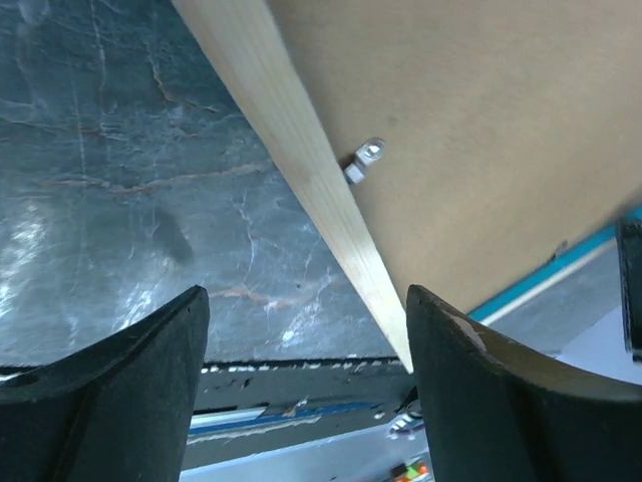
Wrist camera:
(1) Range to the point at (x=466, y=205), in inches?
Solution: It's 7.5 inches away.
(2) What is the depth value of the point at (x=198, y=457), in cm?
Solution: Around 27.8 centimetres.
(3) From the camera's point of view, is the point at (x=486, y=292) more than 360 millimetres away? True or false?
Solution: false
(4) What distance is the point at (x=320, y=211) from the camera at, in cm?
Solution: Depth: 13.4 centimetres.
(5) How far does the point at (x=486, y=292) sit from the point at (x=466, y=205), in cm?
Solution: It comes to 11.2 centimetres.
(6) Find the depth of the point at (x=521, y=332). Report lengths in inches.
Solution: I'd estimate 18.1 inches.
